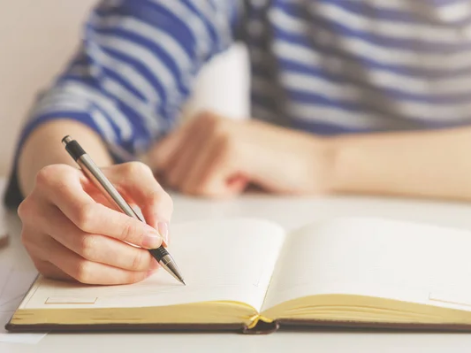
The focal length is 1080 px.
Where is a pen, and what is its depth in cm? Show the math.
Pixel: (116, 199)
Edges: (64, 137), (185, 284)
Span in the image = √((185 − 64)² + (284 − 137)²) = 190 px
True span ≈ 11.7 cm
Depth = focal length × true span / span in the image = 1080 × 11.7 / 190 = 66.5 cm
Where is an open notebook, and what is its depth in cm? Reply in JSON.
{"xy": [300, 282], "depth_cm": 64.5}
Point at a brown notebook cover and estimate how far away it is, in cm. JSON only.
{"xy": [281, 325], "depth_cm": 63.3}
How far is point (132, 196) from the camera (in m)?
0.692
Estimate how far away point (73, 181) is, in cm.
65.9
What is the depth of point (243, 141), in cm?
94.6
